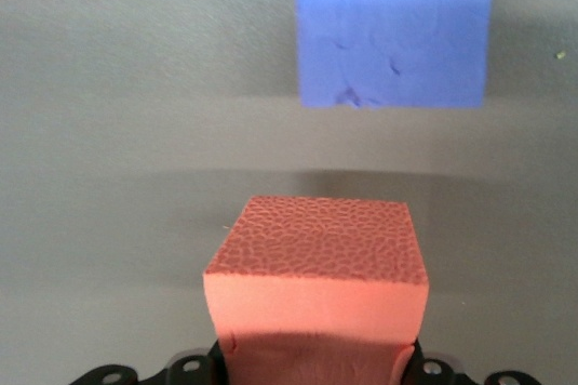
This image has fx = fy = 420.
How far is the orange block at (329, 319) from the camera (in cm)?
11.7
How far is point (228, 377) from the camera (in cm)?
12.3
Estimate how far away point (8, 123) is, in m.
0.208
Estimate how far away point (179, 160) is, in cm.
21.2
